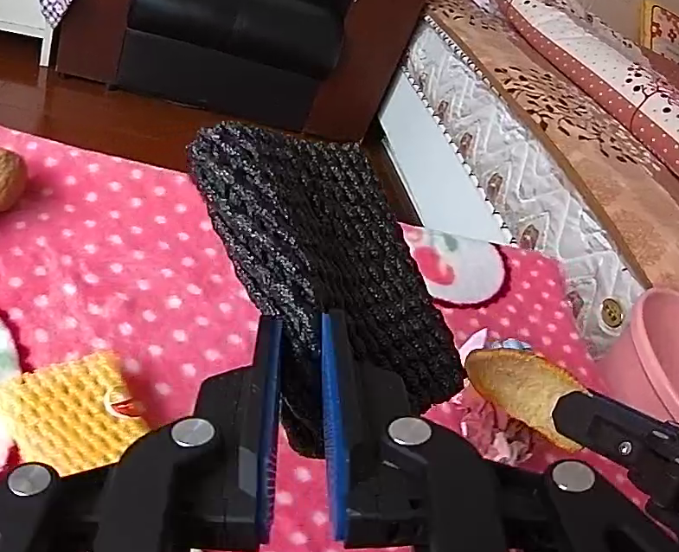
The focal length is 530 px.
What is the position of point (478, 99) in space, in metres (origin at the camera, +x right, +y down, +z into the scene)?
(0.297, -0.362, 1.048)

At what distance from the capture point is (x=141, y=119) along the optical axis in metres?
1.26

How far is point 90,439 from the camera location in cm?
19.0

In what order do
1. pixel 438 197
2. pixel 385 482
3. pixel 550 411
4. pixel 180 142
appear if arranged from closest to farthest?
pixel 385 482 < pixel 550 411 < pixel 438 197 < pixel 180 142

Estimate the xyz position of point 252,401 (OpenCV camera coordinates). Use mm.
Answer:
(-15, 22, 89)

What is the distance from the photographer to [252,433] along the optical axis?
0.08 meters

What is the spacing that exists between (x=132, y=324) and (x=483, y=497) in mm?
222

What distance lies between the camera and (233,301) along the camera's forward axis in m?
0.29

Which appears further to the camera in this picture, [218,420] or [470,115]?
[470,115]

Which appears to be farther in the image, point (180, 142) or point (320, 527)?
point (180, 142)

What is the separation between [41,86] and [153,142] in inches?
14.96

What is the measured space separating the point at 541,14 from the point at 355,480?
1.46 metres

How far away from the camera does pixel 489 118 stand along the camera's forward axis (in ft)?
3.29

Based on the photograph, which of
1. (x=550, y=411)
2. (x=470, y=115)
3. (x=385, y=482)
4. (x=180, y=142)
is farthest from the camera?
(x=180, y=142)

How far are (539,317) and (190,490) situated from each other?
35.9 centimetres

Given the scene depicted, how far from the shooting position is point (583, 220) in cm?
73.6

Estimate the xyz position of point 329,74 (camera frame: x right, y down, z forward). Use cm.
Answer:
(-2.1, -53.2, 134.6)

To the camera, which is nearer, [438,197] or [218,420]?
[218,420]

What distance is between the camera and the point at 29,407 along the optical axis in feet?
0.61

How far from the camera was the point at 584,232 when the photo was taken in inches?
28.80

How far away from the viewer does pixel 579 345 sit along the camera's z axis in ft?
1.23

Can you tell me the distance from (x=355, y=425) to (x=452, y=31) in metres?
1.25

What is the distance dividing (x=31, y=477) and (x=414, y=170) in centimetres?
125.5
